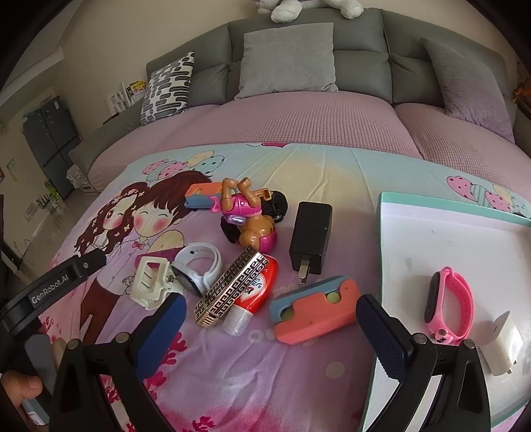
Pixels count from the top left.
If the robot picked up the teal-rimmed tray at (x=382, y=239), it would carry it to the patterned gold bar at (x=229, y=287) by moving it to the left in the frame.
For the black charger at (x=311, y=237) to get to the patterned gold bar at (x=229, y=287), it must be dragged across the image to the left.
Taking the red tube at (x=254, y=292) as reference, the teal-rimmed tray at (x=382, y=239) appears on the right side in the photo.
